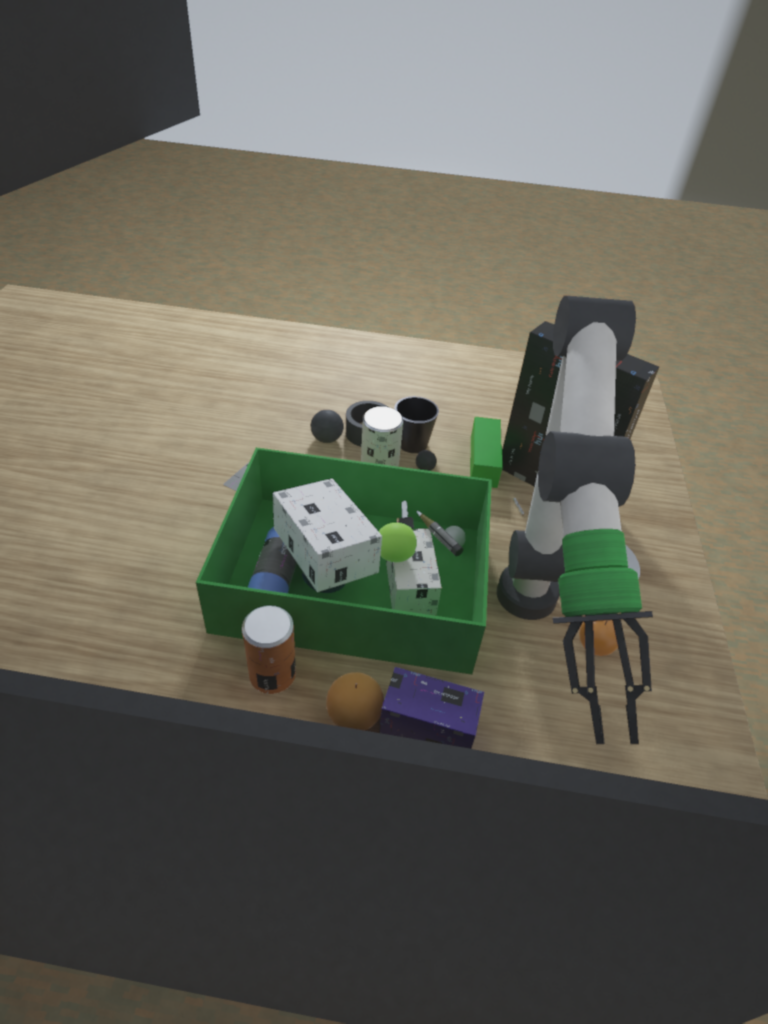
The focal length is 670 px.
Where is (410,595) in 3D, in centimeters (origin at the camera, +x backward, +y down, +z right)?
(-99.7, 12.5, 4.0)

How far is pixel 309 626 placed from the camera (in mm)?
952

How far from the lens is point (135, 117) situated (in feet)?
16.132

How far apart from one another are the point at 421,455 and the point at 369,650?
43.9cm

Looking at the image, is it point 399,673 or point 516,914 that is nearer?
point 516,914

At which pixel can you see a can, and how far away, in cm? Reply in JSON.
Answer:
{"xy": [381, 436], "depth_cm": 121.1}

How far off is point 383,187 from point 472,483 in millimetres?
4137

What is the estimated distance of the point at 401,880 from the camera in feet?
2.262

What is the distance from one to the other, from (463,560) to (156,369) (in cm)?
83.5

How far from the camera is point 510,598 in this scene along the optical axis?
1.042 meters

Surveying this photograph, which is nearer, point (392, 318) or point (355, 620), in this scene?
point (355, 620)

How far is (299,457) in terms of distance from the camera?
44.38 inches

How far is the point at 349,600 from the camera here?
1.058 meters

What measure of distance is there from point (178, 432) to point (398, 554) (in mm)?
601

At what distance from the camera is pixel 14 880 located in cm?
92.9

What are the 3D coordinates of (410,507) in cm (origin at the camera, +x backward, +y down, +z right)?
(-117.1, -0.8, 4.6)

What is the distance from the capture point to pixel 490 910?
0.713m

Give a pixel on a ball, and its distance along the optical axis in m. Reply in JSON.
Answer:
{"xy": [426, 460], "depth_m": 1.265}

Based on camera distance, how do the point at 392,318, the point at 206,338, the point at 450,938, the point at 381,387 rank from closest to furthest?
1. the point at 450,938
2. the point at 381,387
3. the point at 206,338
4. the point at 392,318
